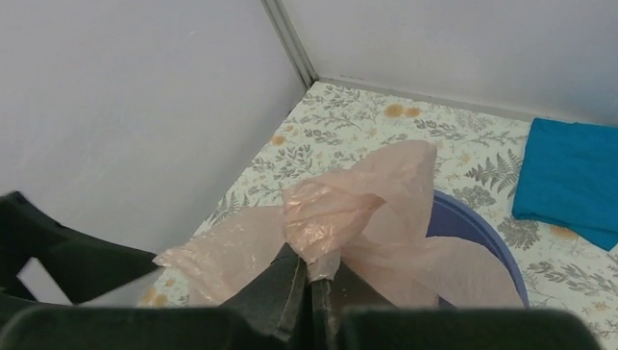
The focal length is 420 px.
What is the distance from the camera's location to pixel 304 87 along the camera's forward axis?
41.07 inches

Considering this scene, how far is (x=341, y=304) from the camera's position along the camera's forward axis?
0.079m

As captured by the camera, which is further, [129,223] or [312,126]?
[312,126]

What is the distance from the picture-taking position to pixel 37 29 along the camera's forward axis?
58.6cm

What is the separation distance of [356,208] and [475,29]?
660 mm

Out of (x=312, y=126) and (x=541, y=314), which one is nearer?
(x=541, y=314)

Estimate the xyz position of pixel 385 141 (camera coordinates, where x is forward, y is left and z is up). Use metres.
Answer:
(0.807, -0.149, 0.064)

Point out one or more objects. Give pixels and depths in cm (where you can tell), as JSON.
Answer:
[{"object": "bright blue folded cloth", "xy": [616, 185], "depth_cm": 58.0}, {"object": "film", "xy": [354, 203]}]

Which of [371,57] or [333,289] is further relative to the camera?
[371,57]

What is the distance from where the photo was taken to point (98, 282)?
317 millimetres

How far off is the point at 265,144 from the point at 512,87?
1.660 feet

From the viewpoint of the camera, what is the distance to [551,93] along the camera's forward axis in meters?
0.677

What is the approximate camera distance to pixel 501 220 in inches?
24.70

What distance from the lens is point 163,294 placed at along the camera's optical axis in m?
0.777

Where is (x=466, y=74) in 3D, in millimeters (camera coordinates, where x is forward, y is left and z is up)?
(747, -283, 180)

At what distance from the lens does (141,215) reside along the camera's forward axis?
79.4 centimetres

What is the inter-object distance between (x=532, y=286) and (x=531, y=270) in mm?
22

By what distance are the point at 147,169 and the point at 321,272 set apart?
0.745m
